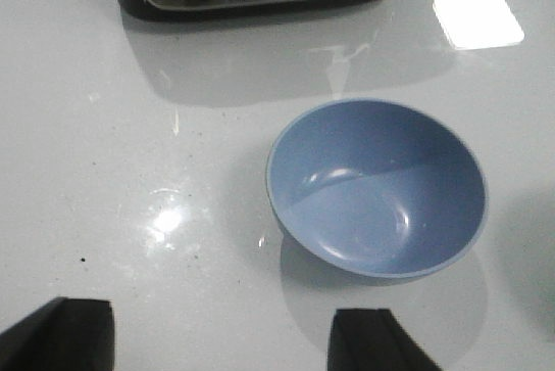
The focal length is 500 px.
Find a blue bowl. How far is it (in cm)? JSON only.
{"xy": [379, 188], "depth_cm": 36.6}
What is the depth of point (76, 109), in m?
0.416
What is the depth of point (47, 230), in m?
0.359
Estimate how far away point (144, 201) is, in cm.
37.0
